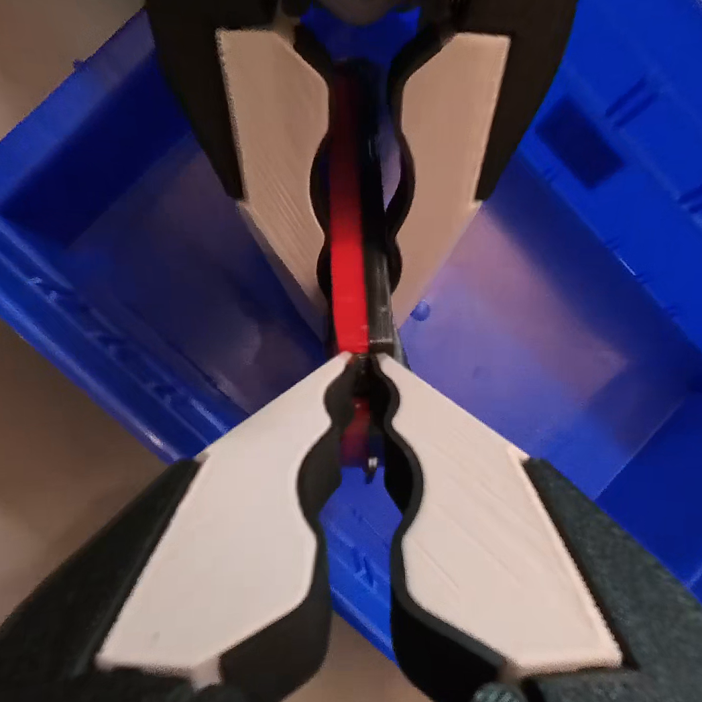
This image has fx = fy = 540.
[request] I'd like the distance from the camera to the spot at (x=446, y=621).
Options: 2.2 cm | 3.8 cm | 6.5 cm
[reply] 6.5 cm
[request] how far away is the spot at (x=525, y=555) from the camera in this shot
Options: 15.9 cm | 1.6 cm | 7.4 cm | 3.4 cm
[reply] 7.4 cm
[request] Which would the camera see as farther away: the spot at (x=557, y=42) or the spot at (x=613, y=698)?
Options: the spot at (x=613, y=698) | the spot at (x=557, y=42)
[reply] the spot at (x=557, y=42)
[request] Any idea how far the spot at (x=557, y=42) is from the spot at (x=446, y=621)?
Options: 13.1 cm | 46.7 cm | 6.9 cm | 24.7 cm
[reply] 13.1 cm
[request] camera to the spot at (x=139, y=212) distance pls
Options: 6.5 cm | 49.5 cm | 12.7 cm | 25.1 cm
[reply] 25.1 cm
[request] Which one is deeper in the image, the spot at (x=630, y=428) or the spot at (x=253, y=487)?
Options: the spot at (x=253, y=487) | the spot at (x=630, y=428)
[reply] the spot at (x=630, y=428)
